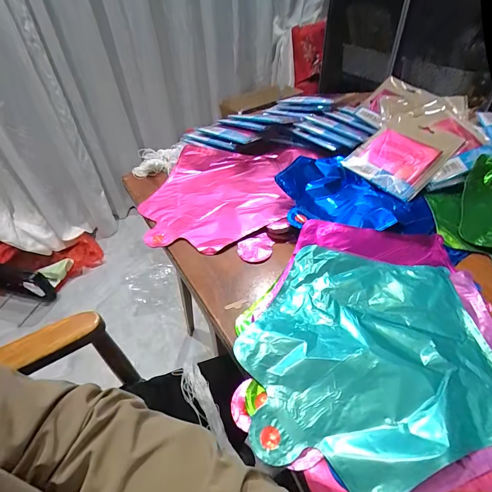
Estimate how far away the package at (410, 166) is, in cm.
48.8
